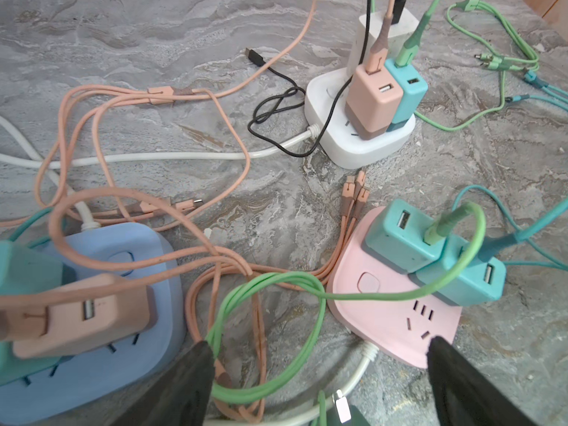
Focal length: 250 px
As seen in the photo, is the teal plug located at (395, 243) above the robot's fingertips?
Yes.
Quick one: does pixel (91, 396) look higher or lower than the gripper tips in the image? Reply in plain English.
In the image, pixel (91, 396) appears lower than the gripper tips.
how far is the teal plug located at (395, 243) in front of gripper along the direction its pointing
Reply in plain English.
2.8 inches in the pointing direction.
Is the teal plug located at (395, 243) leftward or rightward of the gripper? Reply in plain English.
The teal plug located at (395, 243)? right.
